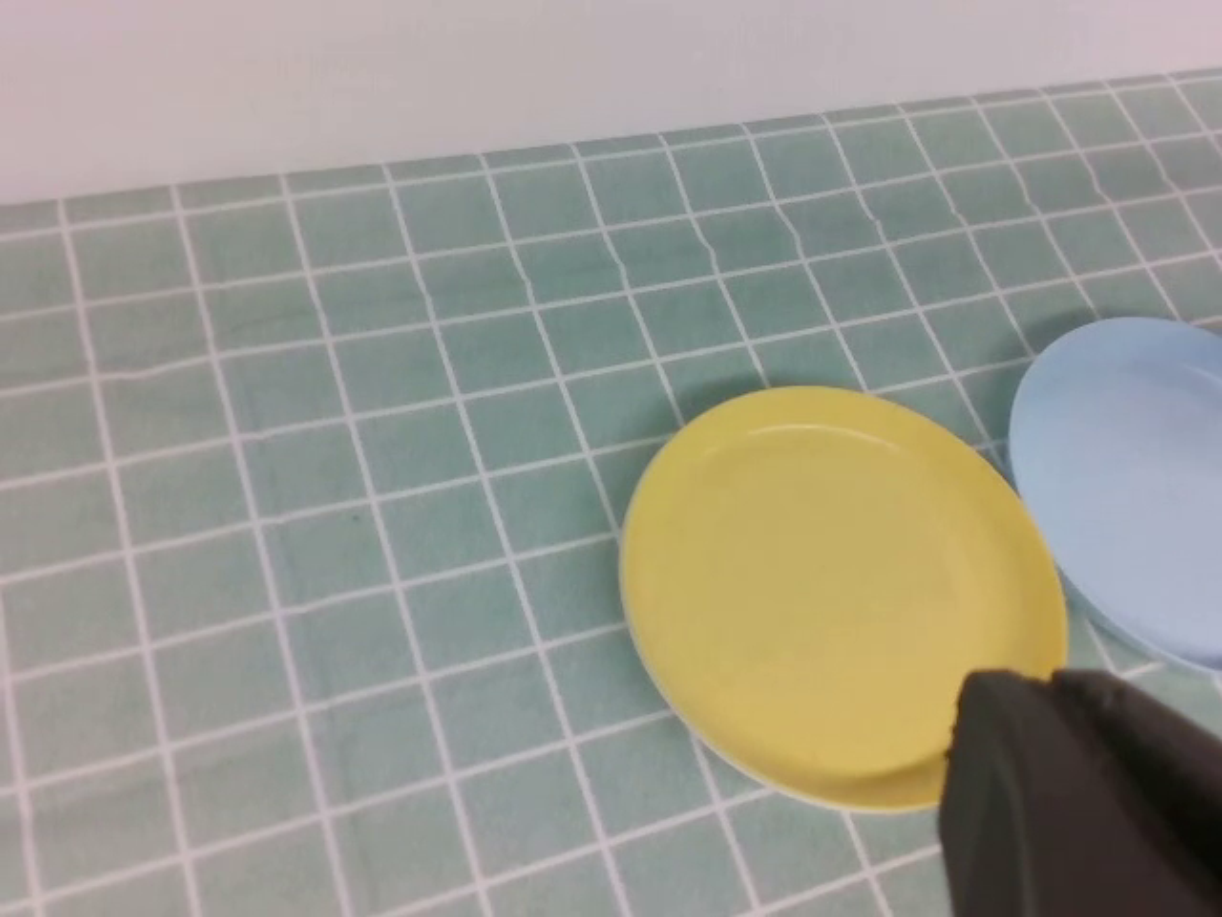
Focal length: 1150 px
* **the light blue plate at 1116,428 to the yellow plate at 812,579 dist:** 189 mm
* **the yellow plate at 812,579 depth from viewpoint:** 520 mm
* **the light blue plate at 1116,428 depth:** 584 mm
